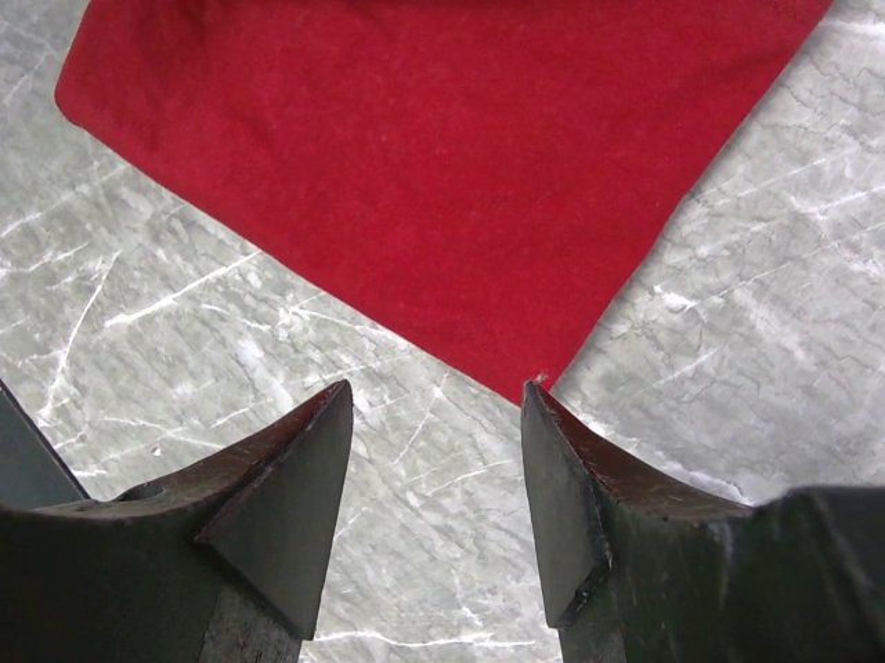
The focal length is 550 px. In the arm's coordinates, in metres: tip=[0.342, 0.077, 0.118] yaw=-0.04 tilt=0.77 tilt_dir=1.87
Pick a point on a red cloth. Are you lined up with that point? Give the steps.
Red cloth: pixel (468, 166)
Going straight down, the gripper lands at: (510, 338)
Gap right in the image: about -0.020 m
Gap up in the image: about 0.074 m
Image right, in the arm's axes = (cos(yaw), sin(yaw)) = (cos(-0.04), sin(-0.04)) = (0.999, -0.040)
Image up, in the arm's axes = (-sin(yaw), cos(yaw)) = (0.040, 0.999)
Move = gap right * image right + gap up * image up = -0.020 * (0.999, -0.040) + 0.074 * (0.040, 0.999) = (-0.017, 0.075) m
New position = tip + move = (0.342, 0.077) + (-0.017, 0.075) = (0.325, 0.152) m
Length of the move = sqrt((-0.017)^2 + 0.075^2) = 0.077 m
Lined up (within 0.02 m)? 0.077 >= 0.02, so no
